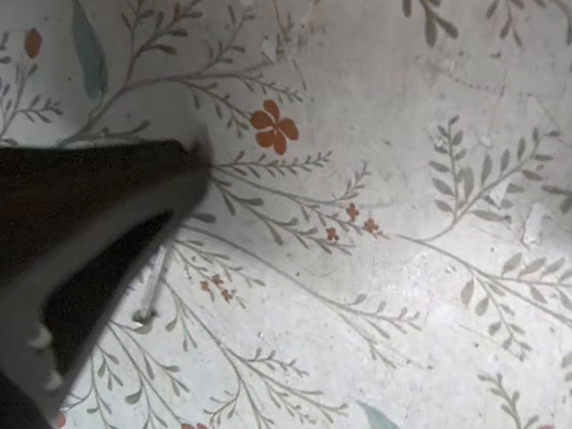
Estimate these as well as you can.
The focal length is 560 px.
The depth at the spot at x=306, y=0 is 15cm.
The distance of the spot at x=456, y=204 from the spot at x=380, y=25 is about 4cm.
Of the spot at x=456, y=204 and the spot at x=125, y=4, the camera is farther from the spot at x=125, y=4.
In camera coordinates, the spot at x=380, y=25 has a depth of 14cm.
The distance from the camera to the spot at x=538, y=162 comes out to 12cm.
